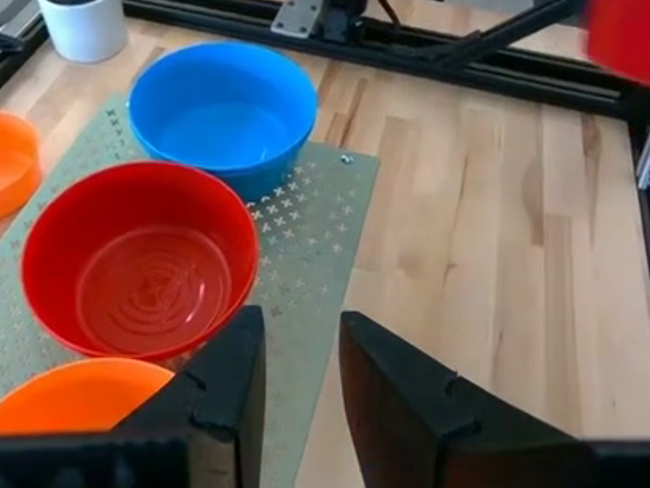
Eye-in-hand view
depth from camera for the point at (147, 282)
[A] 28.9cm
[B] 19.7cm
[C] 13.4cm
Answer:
A
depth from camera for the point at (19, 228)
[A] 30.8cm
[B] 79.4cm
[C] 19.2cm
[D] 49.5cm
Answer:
A
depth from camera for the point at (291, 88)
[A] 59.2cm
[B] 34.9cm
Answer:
B
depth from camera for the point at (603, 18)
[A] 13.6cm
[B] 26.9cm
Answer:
B
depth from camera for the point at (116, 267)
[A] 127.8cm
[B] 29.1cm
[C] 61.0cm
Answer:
B
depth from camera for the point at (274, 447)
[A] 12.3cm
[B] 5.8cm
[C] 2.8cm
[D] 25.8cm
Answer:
D
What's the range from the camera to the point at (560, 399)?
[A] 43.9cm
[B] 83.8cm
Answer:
A
